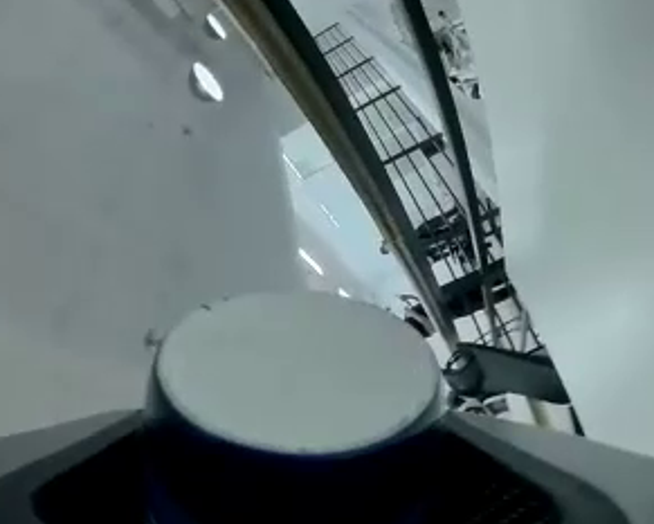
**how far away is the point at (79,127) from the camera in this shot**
approx. 2.90 metres

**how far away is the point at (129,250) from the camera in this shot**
approx. 3.03 metres

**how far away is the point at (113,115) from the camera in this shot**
approx. 3.35 metres

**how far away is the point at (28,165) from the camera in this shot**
approx. 2.29 metres

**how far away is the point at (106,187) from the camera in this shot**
approx. 3.03 metres

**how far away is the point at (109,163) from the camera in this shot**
approx. 3.15 metres

